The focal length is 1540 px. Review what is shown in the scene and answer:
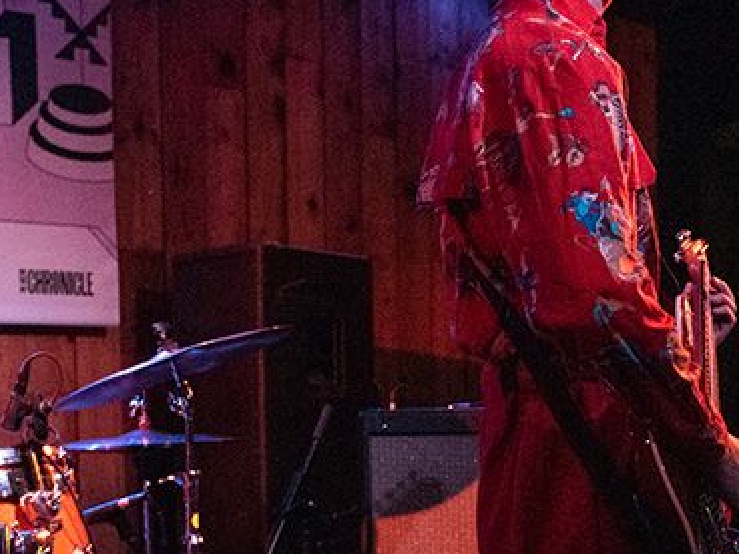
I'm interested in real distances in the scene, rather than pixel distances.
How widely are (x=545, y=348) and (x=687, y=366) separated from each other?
0.20m

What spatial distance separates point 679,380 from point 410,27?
14.2ft

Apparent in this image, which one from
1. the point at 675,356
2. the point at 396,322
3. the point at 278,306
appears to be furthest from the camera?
the point at 396,322

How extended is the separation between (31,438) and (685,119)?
12.5 feet

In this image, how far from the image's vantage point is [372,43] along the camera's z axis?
6.04 metres

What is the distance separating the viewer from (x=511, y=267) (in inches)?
81.3

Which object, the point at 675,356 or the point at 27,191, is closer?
the point at 675,356

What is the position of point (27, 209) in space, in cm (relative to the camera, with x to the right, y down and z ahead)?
(-108, -21, 514)

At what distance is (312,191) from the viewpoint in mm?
5826

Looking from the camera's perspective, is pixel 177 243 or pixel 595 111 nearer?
pixel 595 111

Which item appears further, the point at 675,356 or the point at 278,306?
the point at 278,306

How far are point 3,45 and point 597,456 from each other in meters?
3.57

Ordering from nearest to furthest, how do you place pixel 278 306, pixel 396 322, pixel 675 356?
1. pixel 675 356
2. pixel 278 306
3. pixel 396 322

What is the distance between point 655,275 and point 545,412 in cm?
28

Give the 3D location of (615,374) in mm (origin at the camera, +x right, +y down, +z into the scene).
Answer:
(326, 128, 2011)

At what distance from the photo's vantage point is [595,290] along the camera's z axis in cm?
197

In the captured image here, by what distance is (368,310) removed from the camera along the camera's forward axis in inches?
206

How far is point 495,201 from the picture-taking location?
2087 mm

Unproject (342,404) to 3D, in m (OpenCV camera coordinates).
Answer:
(-0.08, 0.41, 5.00)

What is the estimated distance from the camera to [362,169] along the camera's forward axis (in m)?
5.98

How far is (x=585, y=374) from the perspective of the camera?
2043mm

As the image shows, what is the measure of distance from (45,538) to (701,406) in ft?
6.06

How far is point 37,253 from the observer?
16.9 ft
